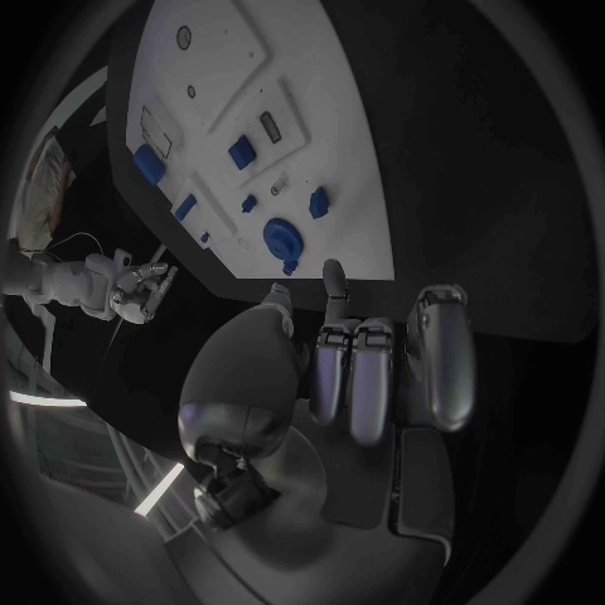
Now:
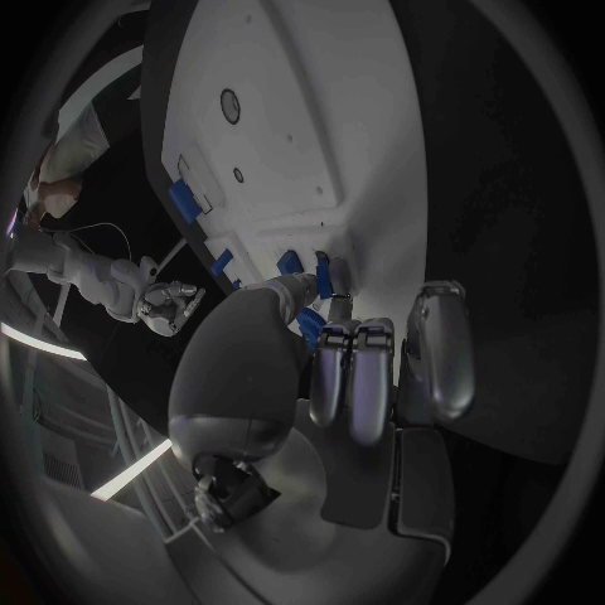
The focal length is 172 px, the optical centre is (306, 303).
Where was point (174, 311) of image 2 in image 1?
[147, 297]
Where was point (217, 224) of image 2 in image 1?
[179, 177]
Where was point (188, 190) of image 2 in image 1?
[150, 152]
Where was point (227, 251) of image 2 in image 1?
[190, 196]
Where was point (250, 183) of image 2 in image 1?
[201, 91]
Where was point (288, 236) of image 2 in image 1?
[236, 121]
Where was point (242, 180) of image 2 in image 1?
[194, 94]
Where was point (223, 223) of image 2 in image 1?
[184, 170]
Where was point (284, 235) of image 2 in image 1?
[233, 124]
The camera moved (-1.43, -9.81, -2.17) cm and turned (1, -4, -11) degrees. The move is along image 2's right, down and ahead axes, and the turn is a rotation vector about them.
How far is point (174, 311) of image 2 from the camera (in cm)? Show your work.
In image 1: (147, 297)
Lens distortion: too large to triangulate
Depth by eye: about 34.4 cm
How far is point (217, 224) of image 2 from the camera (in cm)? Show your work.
In image 1: (179, 177)
Lens distortion: too large to triangulate
Depth by eye: about 25.5 cm
